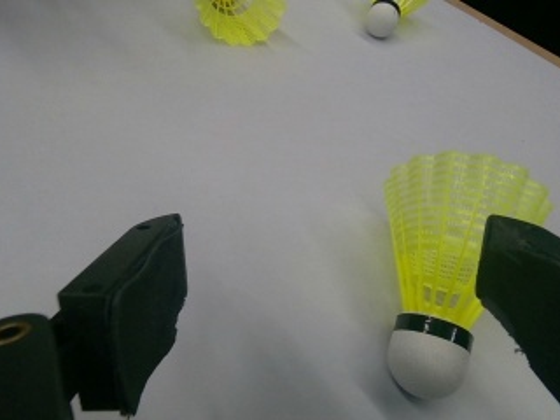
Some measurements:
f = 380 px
Operator: Please verify whether the lens is less than 50 centimetres from the spot at (289, 168).
Robot: yes
Operator: Need depth of the spot at (109, 168) from the camera. Answer in cm. No need to be exact.
Robot: 18
Operator: What is the distance between the camera and the spot at (356, 265)? Answer in cm. No need to be exact.
Robot: 17
Operator: What distance is the spot at (263, 65) from the camera at? Answer in cm. No need to be exact.
Robot: 26
Operator: Of the two, the spot at (27, 167) and the spot at (104, 76), which is closest to the camera?
Robot: spot at (27, 167)
